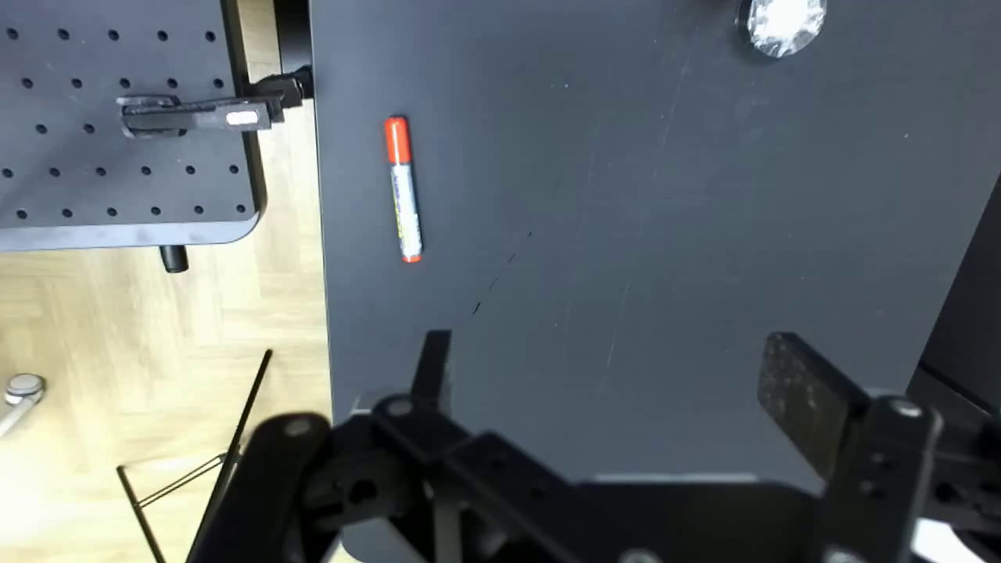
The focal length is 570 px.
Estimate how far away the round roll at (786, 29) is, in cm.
48.6
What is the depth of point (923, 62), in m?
0.549
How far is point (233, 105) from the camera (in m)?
0.380
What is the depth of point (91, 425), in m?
1.377
